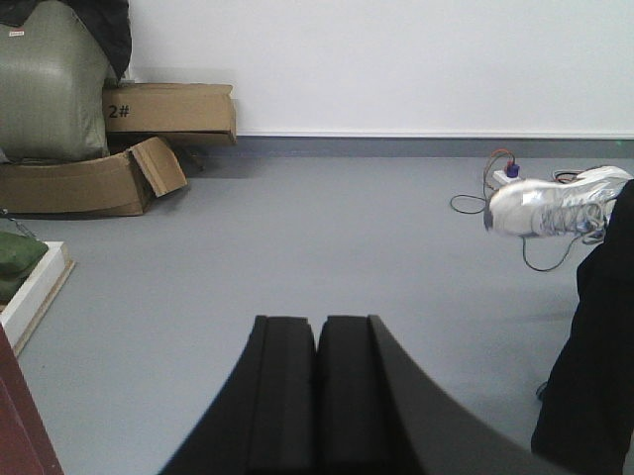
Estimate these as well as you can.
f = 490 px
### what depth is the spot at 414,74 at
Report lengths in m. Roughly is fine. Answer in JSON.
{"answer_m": 2.19}

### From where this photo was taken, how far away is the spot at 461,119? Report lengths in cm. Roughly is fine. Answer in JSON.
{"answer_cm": 231}

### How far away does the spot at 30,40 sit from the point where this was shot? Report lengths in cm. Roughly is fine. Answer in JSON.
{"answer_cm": 170}

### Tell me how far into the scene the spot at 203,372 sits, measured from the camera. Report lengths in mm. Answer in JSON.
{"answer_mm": 1270}

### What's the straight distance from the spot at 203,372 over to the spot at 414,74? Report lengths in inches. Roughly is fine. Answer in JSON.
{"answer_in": 62}

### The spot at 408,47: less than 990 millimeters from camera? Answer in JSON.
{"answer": false}

